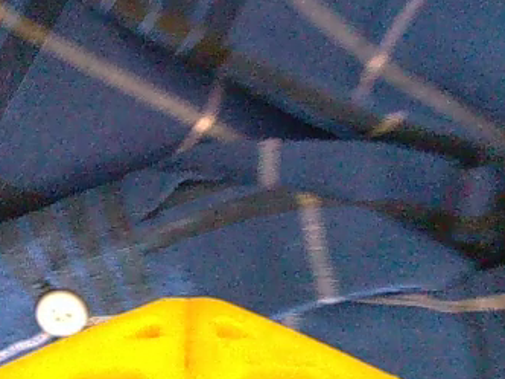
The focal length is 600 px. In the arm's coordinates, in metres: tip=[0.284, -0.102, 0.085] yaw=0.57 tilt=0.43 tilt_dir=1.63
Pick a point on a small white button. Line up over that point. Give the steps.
Small white button: at (60, 311)
Spot straight below the gripper: (144, 241)
Gap right in the image ≈ -0.020 m
Gap up in the image ≈ -0.019 m
Image right, in the arm's axes = (cos(yaw), sin(yaw)) = (cos(0.57), sin(0.57)) = (0.842, 0.540)
Image up, in the arm's axes = (-sin(yaw), cos(yaw)) = (-0.540, 0.842)
Move = gap right × image right + gap up × image up = -0.020 × (0.842, 0.540) + (-0.019) × (-0.540, 0.842) = (-0.007, -0.027) m
Goal = tip + move = (0.284, -0.102) + (-0.007, -0.027) = (0.277, -0.129) m
Length of the move = √((-0.007)² + (-0.027)²) = 0.028 m
Lined up already (within 0.02 m)? 0.028 ≥ 0.02, so no
